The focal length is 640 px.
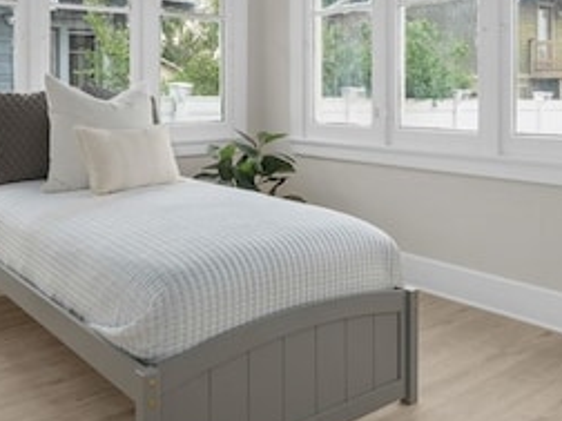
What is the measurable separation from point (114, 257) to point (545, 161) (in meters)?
2.14

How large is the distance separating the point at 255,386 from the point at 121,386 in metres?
0.39

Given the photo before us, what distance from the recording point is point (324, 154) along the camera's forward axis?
14.0ft

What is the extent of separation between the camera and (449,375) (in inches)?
109

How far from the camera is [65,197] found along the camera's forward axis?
2828 millimetres

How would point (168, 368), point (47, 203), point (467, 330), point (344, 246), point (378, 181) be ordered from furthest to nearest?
point (378, 181), point (467, 330), point (47, 203), point (344, 246), point (168, 368)

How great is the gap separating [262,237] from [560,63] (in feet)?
6.13

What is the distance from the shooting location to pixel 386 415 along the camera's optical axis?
2.44 m

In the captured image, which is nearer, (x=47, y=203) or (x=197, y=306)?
(x=197, y=306)

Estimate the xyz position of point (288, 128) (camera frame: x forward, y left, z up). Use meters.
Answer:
(4.50, -0.05, 0.60)

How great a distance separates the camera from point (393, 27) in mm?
3768

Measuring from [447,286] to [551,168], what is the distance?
90 centimetres

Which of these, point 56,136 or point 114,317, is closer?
point 114,317

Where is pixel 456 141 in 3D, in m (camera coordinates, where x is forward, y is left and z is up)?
(3.53, -0.95, 0.40)

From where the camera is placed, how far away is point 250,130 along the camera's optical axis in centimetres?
467

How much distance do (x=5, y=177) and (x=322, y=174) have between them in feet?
6.65

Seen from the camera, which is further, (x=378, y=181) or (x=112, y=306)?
(x=378, y=181)

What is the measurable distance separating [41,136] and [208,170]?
121 centimetres

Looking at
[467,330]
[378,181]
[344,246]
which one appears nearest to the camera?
[344,246]

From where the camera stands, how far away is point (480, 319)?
3356 mm

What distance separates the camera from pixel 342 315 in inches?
85.9

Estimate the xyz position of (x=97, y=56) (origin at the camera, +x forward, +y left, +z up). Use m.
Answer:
(3.79, 1.14, 0.95)

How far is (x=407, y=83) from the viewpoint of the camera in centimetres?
377
